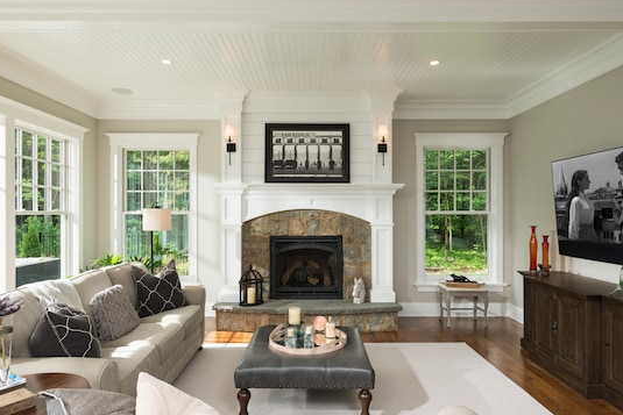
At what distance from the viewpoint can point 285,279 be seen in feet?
17.5

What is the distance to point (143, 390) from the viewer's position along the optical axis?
121 centimetres

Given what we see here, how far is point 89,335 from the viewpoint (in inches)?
95.2

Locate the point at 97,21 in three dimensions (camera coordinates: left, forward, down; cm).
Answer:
(151, 282, -131)

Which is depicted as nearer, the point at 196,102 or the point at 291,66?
the point at 291,66

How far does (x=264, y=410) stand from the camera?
2.83 m

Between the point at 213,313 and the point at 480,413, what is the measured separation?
3655 mm

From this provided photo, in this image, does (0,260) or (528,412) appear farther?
(0,260)

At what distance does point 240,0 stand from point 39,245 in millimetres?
3659

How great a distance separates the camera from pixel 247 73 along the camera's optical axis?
4.47 meters

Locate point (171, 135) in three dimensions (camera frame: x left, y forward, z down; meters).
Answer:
(1.94, 5.51, -1.00)

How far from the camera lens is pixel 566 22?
2838 millimetres

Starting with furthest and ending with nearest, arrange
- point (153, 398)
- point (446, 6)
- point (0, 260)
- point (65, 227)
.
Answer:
point (65, 227)
point (0, 260)
point (446, 6)
point (153, 398)

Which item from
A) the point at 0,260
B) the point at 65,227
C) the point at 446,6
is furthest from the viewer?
the point at 65,227

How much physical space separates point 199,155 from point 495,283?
4483mm

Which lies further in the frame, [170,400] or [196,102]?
[196,102]

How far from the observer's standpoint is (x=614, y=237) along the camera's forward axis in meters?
3.46

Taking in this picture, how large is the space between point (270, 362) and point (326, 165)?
302cm

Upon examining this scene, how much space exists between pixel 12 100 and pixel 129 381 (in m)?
3.21

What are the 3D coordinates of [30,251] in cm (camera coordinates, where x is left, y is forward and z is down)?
(312, 437, 49)

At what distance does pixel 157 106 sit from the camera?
5.51 m

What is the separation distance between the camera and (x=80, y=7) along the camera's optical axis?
9.14ft

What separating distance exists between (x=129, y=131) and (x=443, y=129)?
14.3 ft
